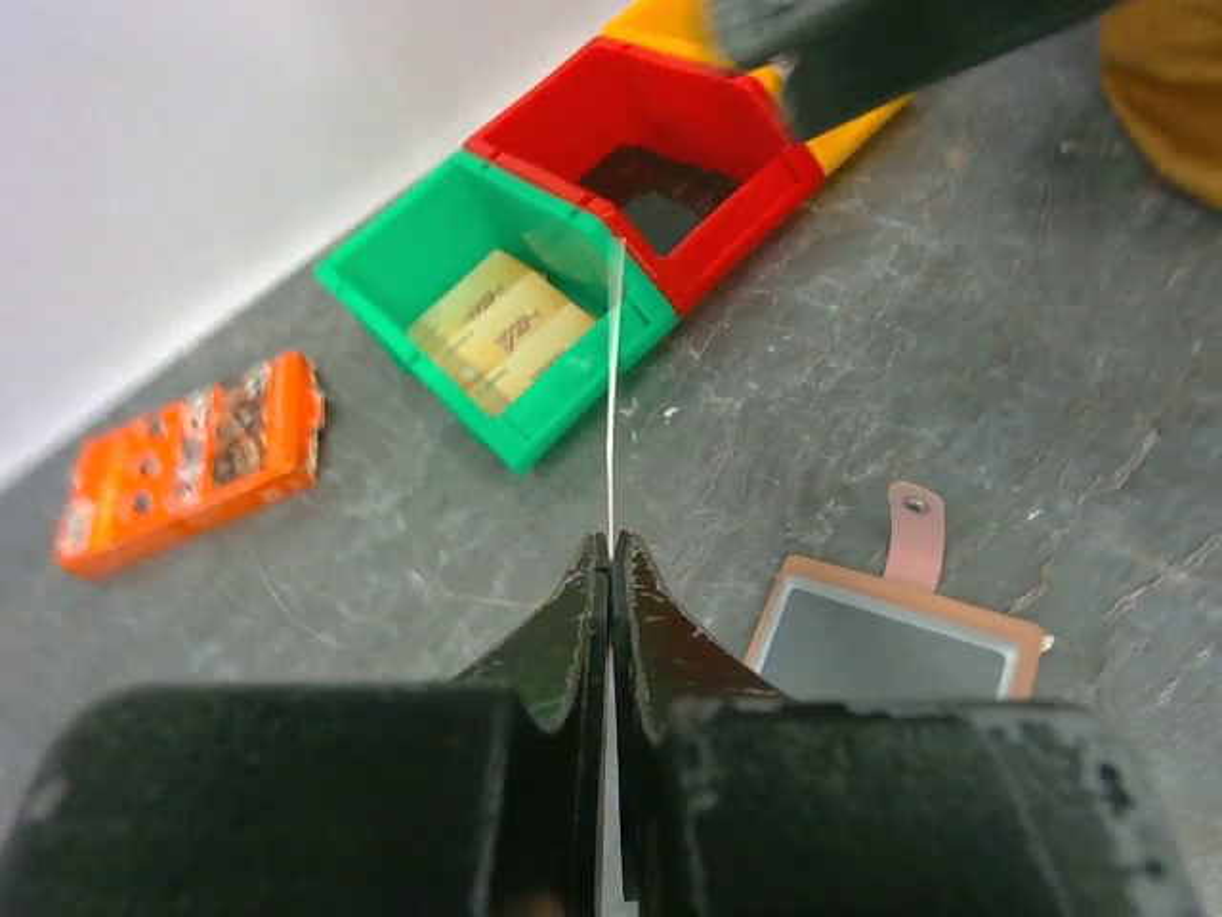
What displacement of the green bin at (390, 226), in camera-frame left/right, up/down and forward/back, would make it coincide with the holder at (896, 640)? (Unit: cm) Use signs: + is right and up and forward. 24.8, -21.2, -15.1
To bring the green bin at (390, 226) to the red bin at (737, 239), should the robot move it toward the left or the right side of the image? right
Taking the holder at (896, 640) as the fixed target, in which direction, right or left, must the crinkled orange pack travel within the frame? right
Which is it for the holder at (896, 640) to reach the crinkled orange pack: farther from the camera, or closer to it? farther
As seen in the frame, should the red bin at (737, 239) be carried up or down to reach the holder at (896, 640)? down
